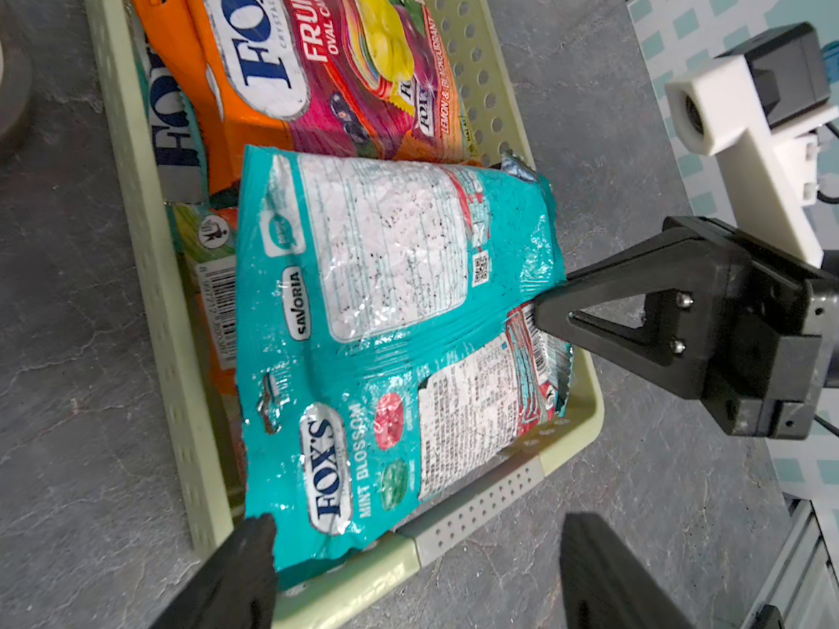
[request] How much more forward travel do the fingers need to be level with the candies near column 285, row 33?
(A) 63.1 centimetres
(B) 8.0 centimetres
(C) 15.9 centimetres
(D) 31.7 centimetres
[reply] (C) 15.9 centimetres
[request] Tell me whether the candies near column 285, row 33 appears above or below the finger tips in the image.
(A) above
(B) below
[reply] (A) above
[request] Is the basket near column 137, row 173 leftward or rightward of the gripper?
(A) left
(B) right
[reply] (A) left
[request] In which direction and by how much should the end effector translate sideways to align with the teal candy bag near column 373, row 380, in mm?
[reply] Left by 13 millimetres.
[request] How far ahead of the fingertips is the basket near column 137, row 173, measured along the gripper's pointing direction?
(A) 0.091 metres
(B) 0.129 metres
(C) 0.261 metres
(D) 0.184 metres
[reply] (A) 0.091 metres
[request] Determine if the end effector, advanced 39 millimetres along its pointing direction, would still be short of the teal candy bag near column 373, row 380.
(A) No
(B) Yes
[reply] (B) Yes
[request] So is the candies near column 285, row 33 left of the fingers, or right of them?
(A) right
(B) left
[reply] (B) left
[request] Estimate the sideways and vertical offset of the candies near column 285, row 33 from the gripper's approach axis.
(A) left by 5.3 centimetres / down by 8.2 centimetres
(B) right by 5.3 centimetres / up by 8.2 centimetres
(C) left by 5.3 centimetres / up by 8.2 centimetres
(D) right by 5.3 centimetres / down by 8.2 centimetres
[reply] (C) left by 5.3 centimetres / up by 8.2 centimetres
